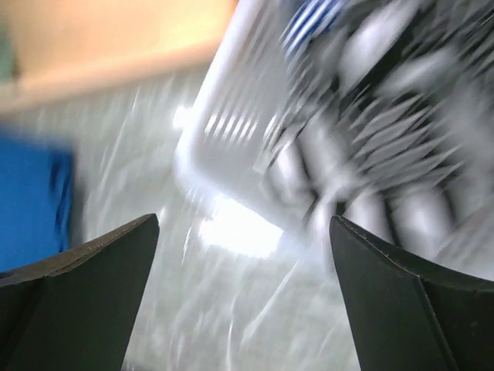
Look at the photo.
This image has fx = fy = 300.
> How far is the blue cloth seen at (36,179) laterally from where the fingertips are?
It comes to 29.9 centimeters left.
